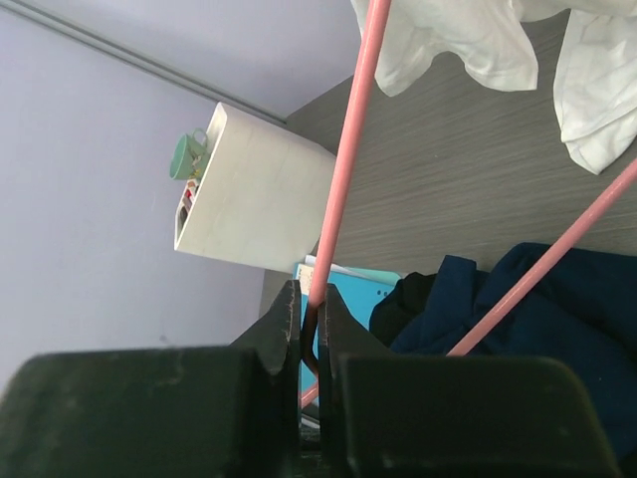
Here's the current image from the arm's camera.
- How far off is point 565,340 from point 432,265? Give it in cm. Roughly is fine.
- 26 cm
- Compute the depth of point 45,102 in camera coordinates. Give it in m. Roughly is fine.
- 0.78 m
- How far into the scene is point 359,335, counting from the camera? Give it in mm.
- 87 mm
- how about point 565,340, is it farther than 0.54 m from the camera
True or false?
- false
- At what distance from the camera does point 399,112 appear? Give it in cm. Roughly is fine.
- 73 cm
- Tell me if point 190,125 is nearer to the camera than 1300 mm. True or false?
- true
